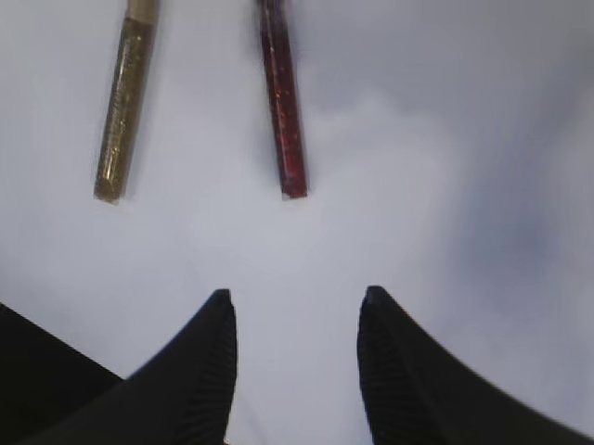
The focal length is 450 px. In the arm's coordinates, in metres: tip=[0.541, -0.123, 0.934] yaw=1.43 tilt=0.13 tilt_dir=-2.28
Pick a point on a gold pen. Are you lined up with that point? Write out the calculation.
Gold pen: pixel (126, 103)
Where the gripper would land: (318, 166)
Offset right in the image ≈ -0.100 m
Offset up in the image ≈ 0.033 m
Image right, in the arm's axes = (cos(yaw), sin(yaw)) = (cos(1.43), sin(1.43)) = (0.140, 0.990)
Image up, in the arm's axes = (-sin(yaw), cos(yaw)) = (-0.990, 0.140)
Move = offset right * image right + offset up * image up = -0.100 * (0.140, 0.990) + 0.033 * (-0.990, 0.140) = (-0.047, -0.094) m
New position = tip + move = (0.541, -0.123) + (-0.047, -0.094) = (0.494, -0.217) m
Length of the move = sqrt((-0.047)^2 + (-0.094)^2) = 0.105 m
Lined up (within 0.02 m)? 0.105 >= 0.02, so no
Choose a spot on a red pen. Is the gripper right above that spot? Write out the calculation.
Red pen: pixel (281, 103)
Where the gripper would land: (318, 166)
Offset right in the image ≈ -0.018 m
Offset up in the image ≈ 0.035 m
Image right, in the arm's axes = (cos(yaw), sin(yaw)) = (cos(1.43), sin(1.43)) = (0.140, 0.990)
Image up, in the arm's axes = (-sin(yaw), cos(yaw)) = (-0.990, 0.140)
Move = offset right * image right + offset up * image up = -0.018 * (0.140, 0.990) + 0.035 * (-0.990, 0.140) = (-0.037, -0.013) m
New position = tip + move = (0.541, -0.123) + (-0.037, -0.013) = (0.504, -0.136) m
Length of the move = sqrt((-0.037)^2 + (-0.013)^2) = 0.039 m
Lined up (within 0.02 m)? 0.039 >= 0.02, so no
